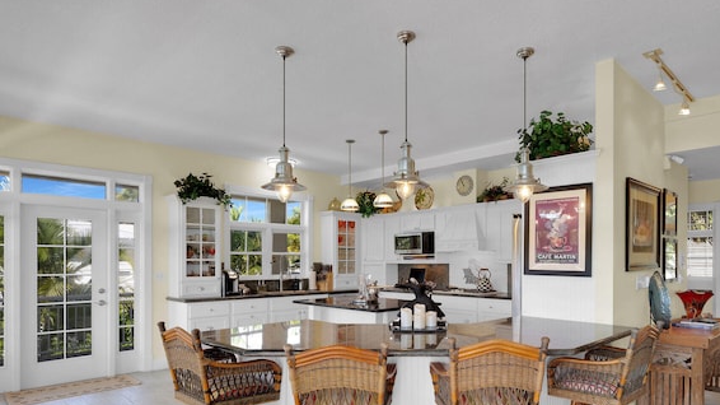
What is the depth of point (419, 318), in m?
2.926
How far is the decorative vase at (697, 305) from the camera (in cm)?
407.0
